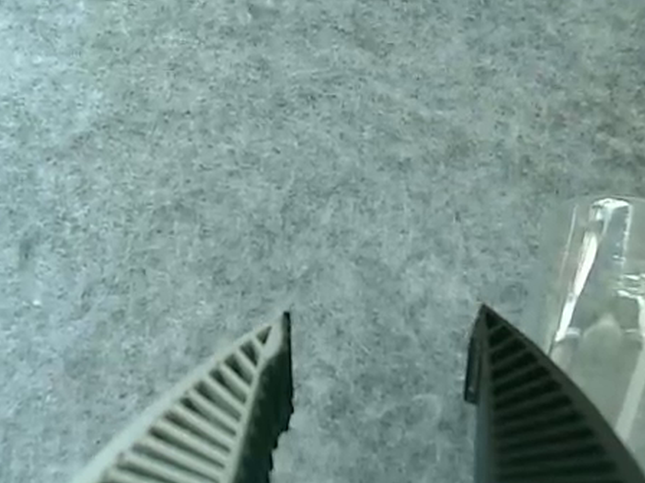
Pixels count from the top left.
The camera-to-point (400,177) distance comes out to 194 millimeters.
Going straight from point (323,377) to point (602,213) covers 94 millimeters.
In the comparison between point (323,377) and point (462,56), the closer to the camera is point (323,377).
